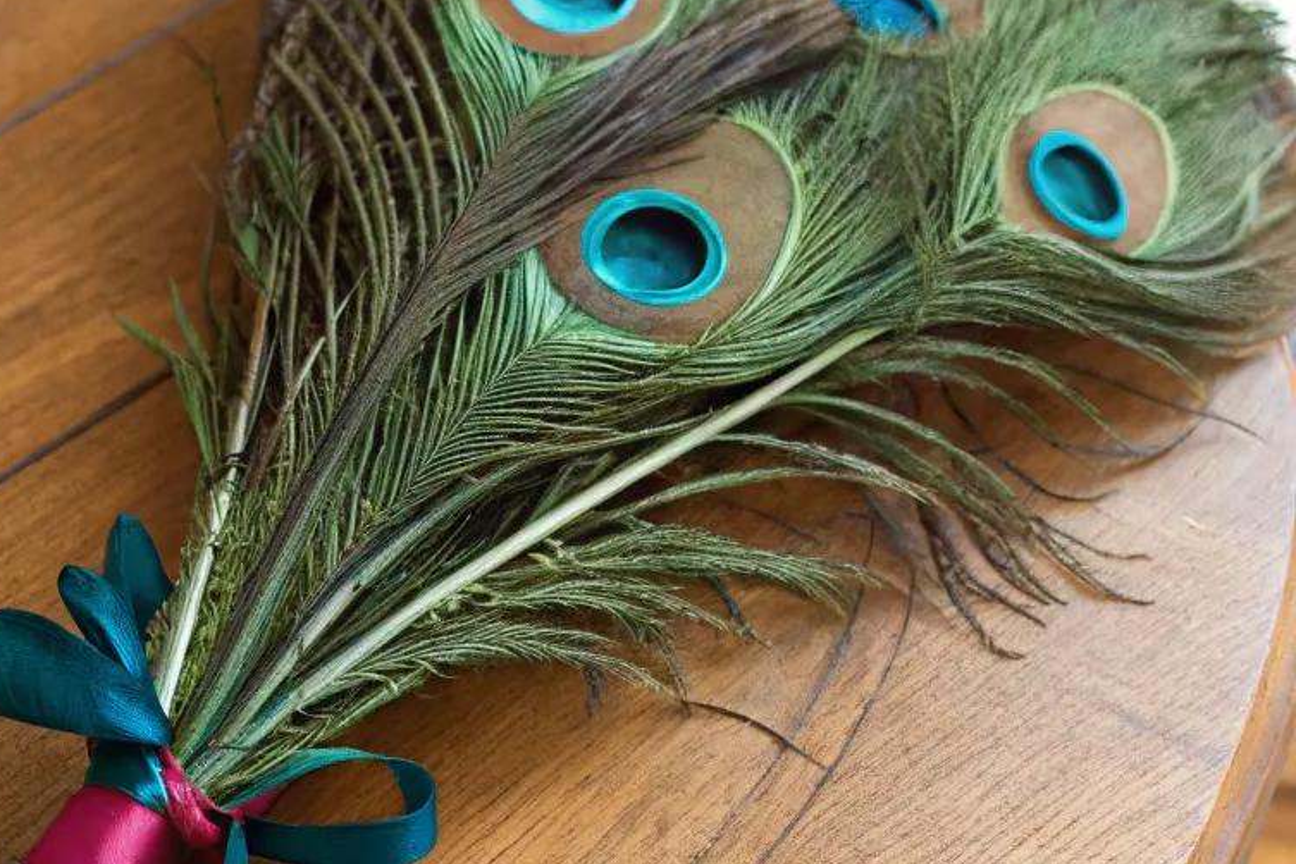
i need the depth for pixel <730, 45>
No need to be exact.
About 84 cm
Estimate depth: the teal ribbon bow located at <135, 765>. No need to be exact.
About 74 cm
From where this photo was taken, how far away is the feather stem located at <573, 510>? No need to be exact.
About 78 cm
